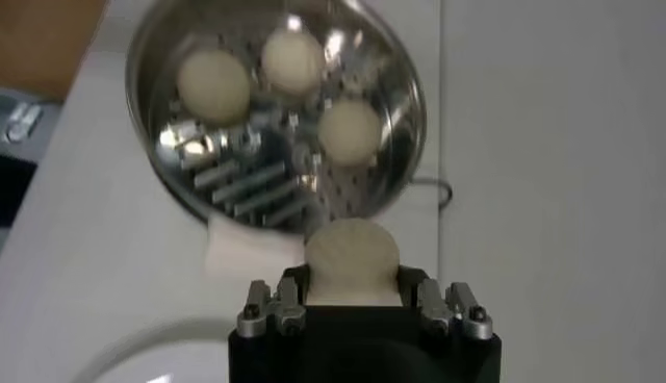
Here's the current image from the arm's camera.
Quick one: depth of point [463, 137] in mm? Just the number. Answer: 684
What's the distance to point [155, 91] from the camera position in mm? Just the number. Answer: 350
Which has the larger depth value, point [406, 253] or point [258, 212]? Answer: point [406, 253]
